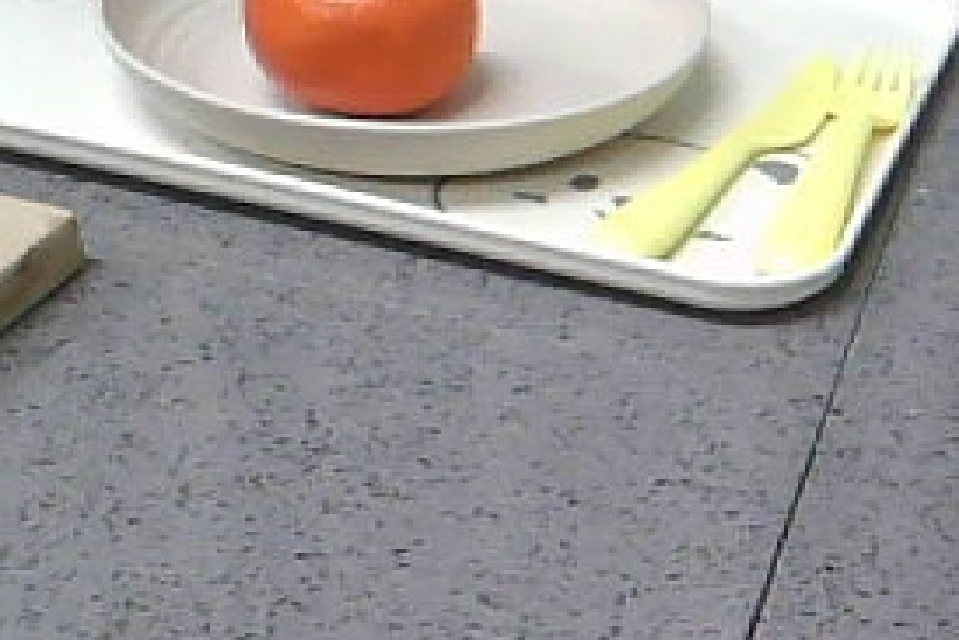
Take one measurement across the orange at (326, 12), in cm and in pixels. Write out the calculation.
Physical size ≈ 7.1 cm
Edges: (243, 12), (477, 12)
Size in the image = 477 - 243 = 234 px
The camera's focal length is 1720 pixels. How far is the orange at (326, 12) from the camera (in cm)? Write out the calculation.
Distance = focal length * physical size / size in the image = 1720 * 7.1 / 234 = 52.2 cm
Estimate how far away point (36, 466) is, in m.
0.400
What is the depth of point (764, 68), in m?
0.618
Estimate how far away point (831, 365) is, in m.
0.463
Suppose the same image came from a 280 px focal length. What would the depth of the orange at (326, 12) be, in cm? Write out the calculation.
Distance = focal length * physical size / size in the image = 280 * 7.1 / 234 = 8.5 cm
